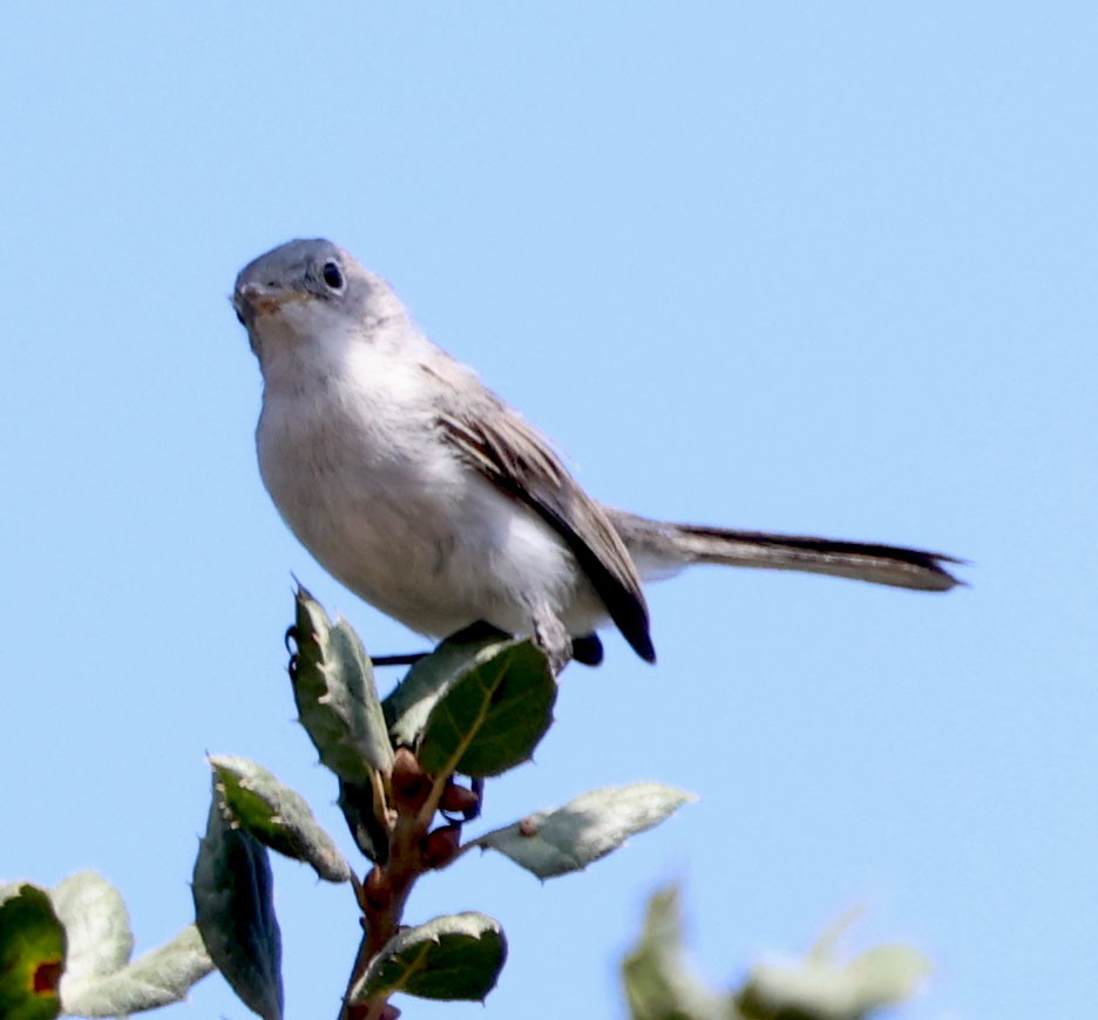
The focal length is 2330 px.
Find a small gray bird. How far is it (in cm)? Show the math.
Pixel: (461, 481)
Edges: (232, 299), (948, 586)
Size in pixels = √((948 - 232)² + (586 - 299)²) = 771 px
Actual size ≈ 10.1 cm
Distance = focal length × actual size / size in pixels = 2330 × 10.1 / 771 = 30.5 cm
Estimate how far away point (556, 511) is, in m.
0.315
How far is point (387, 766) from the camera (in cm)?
18.8
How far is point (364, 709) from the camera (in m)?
0.187
